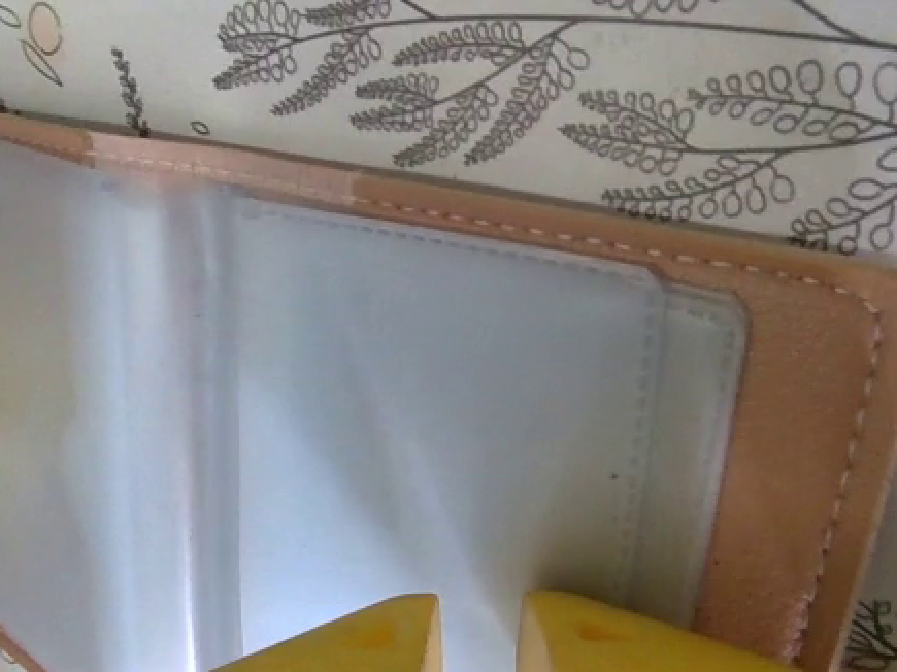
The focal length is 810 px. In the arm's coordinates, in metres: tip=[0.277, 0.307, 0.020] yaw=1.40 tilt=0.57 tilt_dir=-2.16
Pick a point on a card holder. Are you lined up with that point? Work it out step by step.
Card holder: at (258, 392)
Spot straight below the gripper: (507, 611)
Offset right in the image ≈ -0.037 m
Offset up in the image ≈ 0.022 m
Image right, in the arm's axes = (cos(yaw), sin(yaw)) = (cos(1.40), sin(1.40)) = (0.170, 0.985)
Image up, in the arm's axes = (-sin(yaw), cos(yaw)) = (-0.985, 0.170)
Move = offset right × image right + offset up × image up = -0.037 × (0.170, 0.985) + 0.022 × (-0.985, 0.170) = (-0.028, -0.033) m
Target = tip + move = (0.277, 0.307) + (-0.028, -0.033) = (0.249, 0.274) m
Length of the move = √((-0.028)² + (-0.033)²) = 0.043 m
Lined up (within 0.02 m)? 0.043 ≥ 0.02, so no
